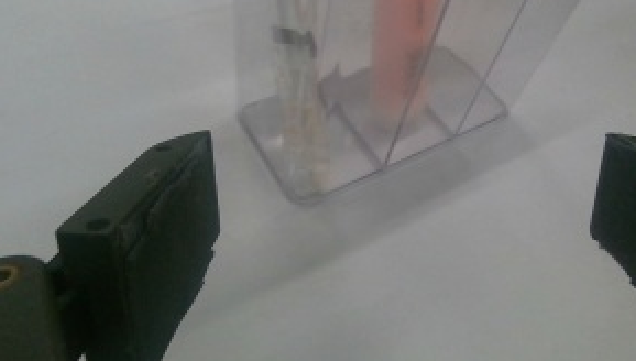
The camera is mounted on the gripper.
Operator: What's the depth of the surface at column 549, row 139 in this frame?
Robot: The surface at column 549, row 139 sits about 9.1 in away.
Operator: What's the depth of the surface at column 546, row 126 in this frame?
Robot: The surface at column 546, row 126 sits about 9.3 in away.
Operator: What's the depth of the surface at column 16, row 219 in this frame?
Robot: The surface at column 16, row 219 sits about 7.0 in away.
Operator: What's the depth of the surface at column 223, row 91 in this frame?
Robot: The surface at column 223, row 91 sits about 8.9 in away.
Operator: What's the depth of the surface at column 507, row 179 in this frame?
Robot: The surface at column 507, row 179 sits about 8.4 in away.
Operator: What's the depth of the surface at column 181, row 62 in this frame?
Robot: The surface at column 181, row 62 sits about 9.2 in away.
